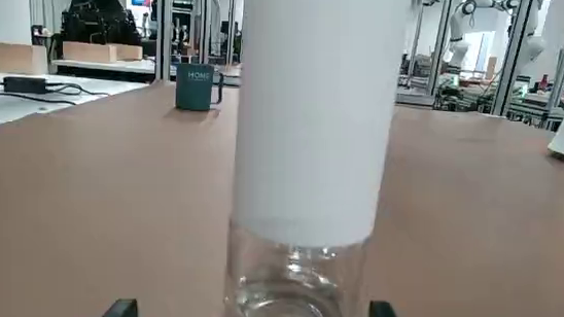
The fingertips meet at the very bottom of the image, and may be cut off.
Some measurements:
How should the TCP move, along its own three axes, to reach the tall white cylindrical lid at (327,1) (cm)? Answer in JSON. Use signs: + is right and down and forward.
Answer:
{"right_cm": 2.4, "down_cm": -10.7, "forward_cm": -2.4}
